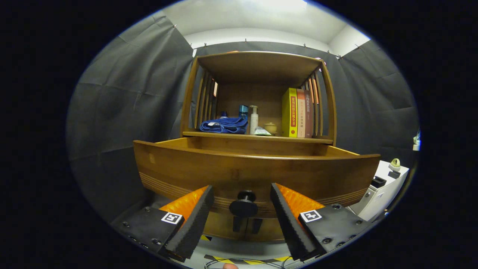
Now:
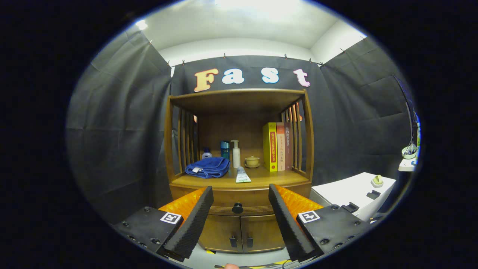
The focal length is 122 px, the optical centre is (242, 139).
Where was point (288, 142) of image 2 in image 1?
[309, 108]
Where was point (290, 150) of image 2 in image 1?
[310, 118]
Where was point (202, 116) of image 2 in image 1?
[223, 84]
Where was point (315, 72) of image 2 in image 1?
[333, 62]
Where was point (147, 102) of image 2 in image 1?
[168, 75]
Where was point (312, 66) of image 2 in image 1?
[331, 57]
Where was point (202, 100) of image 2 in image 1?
[227, 62]
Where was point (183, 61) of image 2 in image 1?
[205, 44]
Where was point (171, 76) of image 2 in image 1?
[193, 56]
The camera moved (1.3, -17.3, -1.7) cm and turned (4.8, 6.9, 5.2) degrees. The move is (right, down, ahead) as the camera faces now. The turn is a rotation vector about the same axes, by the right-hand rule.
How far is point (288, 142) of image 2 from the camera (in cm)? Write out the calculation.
Match in image 1: (309, 108)
Lens distortion: too large to triangulate
Estimated depth ≈ 61.4 cm
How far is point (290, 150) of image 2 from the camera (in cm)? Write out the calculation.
Match in image 1: (310, 118)
Lens distortion: too large to triangulate
Estimated depth ≈ 61.2 cm
